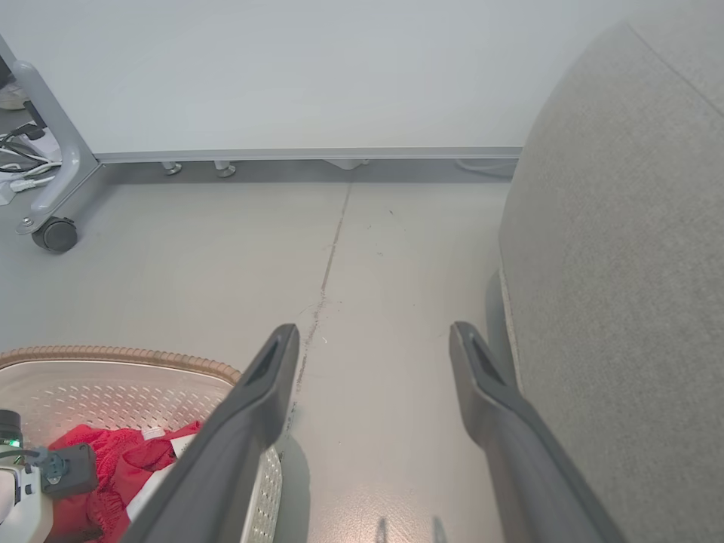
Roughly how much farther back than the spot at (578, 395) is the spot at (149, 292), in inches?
13.4 in

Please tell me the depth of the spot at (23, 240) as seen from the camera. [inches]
25.7 in

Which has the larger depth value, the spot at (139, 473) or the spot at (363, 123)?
the spot at (363, 123)

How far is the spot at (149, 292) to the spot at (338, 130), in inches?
15.1 in

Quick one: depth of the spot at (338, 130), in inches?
24.1 in

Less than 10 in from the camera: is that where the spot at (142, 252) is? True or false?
false

